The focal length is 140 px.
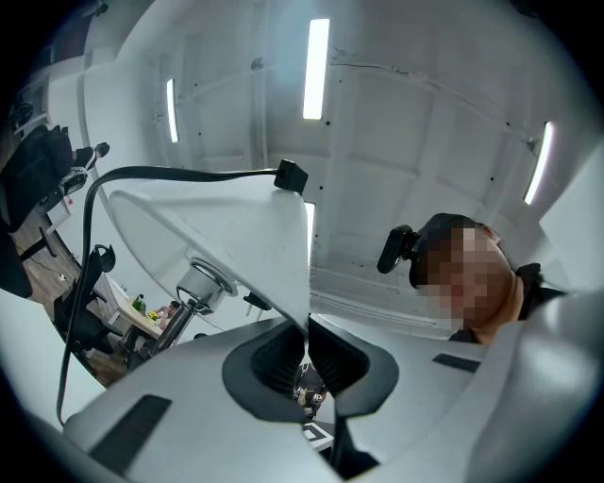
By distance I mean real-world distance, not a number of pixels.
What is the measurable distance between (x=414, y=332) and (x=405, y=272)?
152.2 cm

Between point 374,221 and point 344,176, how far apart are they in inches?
41.26

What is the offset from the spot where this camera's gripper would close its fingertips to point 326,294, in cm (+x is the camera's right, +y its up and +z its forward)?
(44.7, -104.2, 279.3)

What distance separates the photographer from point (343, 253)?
3.330 m

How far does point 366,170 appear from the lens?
2109 mm

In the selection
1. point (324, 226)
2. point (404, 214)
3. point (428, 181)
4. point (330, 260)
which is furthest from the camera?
point (330, 260)

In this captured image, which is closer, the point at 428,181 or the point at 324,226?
the point at 428,181

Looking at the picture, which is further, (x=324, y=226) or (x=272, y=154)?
(x=324, y=226)

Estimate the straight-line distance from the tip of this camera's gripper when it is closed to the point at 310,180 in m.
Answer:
2.634

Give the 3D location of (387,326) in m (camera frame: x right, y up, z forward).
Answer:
(1.992, -2.018, 2.863)

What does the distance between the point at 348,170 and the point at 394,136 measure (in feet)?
3.008

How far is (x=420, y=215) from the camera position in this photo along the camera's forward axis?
2.230 metres

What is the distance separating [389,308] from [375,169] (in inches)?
137.43

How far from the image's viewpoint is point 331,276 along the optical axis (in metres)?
3.511

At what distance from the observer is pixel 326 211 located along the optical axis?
2.785 m

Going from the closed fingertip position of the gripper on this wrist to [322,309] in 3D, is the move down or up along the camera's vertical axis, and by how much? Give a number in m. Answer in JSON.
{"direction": "down", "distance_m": 1.551}

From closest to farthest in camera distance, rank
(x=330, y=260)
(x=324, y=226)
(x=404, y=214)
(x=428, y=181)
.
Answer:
(x=428, y=181)
(x=404, y=214)
(x=324, y=226)
(x=330, y=260)

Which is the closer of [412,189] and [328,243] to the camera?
[412,189]

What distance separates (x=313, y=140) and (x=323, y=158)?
332 millimetres

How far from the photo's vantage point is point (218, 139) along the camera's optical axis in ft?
7.211

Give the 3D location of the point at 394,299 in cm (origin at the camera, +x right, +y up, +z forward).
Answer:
(233.5, -145.9, 319.1)

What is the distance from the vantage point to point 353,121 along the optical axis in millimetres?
1706

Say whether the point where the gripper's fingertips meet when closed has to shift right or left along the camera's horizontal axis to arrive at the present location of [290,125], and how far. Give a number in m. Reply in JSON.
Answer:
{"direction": "left", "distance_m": 0.242}

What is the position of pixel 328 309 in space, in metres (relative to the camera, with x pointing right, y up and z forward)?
(0.587, -1.613, 3.232)

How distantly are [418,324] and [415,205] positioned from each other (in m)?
2.652

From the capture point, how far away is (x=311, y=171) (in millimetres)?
2348

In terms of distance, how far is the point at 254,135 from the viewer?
2016mm
